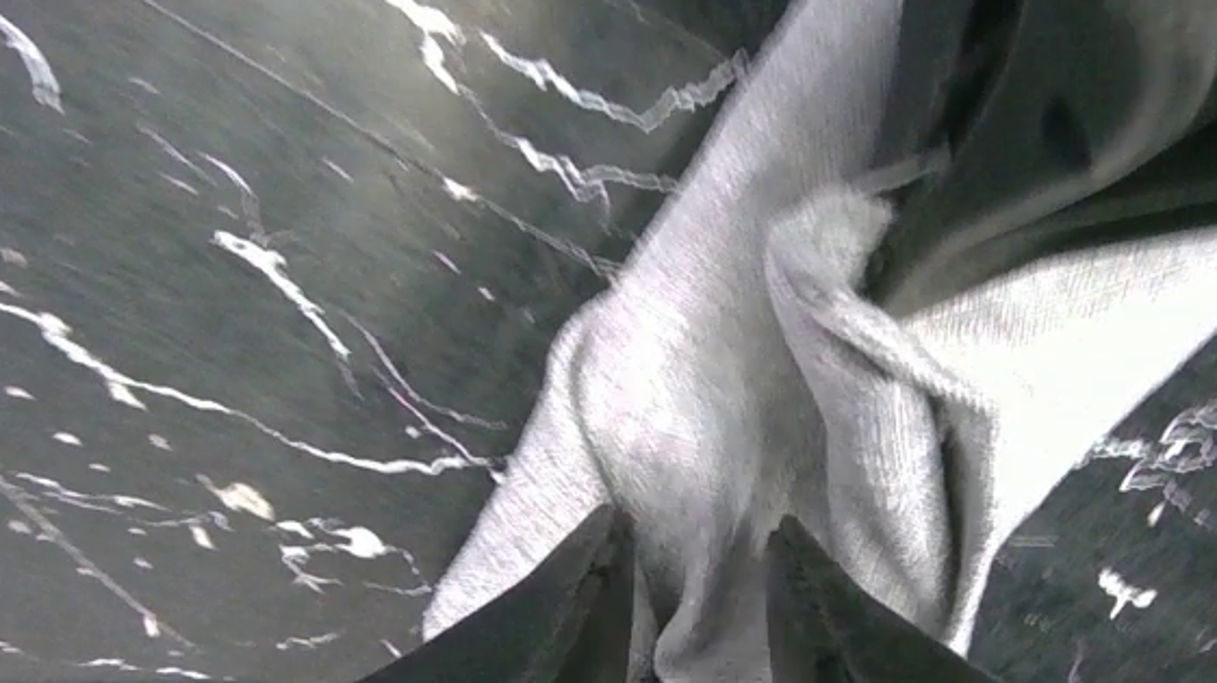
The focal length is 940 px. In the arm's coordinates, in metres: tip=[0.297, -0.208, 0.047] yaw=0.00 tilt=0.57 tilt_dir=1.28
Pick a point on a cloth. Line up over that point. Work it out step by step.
Cloth: pixel (749, 404)
Spot straight below the gripper: (680, 489)
Gap right in the picture ≈ 0.012 m
Gap up in the picture ≈ 0.016 m
Picture right, in the arm's axes = (cos(yaw), sin(yaw)) = (cos(0.00), sin(0.00)) = (1.000, 0.000)
Picture up, in the arm's axes = (-sin(yaw), cos(yaw)) = (0.000, 1.000)
Move = gap right × picture right + gap up × picture up = 0.012 × (1.000, 0.000) + 0.016 × (0.000, 1.000) = (0.012, 0.016) m
Goal = tip + move = (0.297, -0.208) + (0.012, 0.016) = (0.309, -0.192) m
Length of the move = √(0.012² + 0.016²) = 0.02000 m
Lined up to begin with (within 0.02 m)? 0.02000 ≥ 0.02, so no
